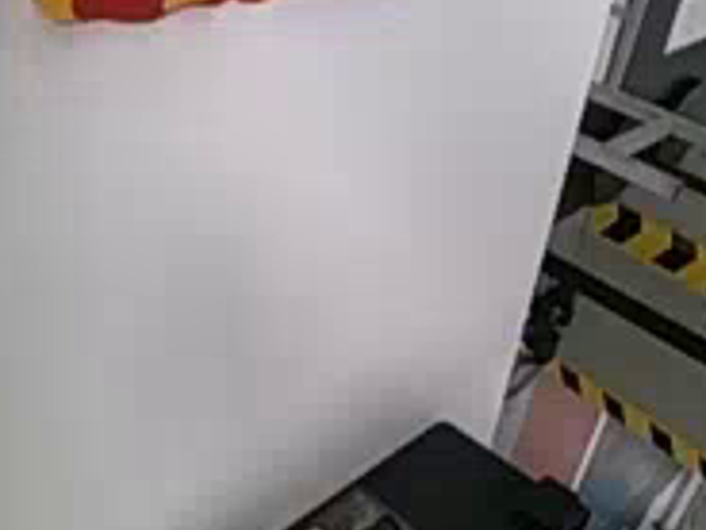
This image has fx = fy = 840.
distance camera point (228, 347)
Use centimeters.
47.1

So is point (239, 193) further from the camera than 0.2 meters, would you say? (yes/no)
yes

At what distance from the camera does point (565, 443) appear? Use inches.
156.4

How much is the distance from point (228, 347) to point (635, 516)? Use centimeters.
613.6

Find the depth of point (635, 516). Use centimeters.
596.7

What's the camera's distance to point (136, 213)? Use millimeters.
374

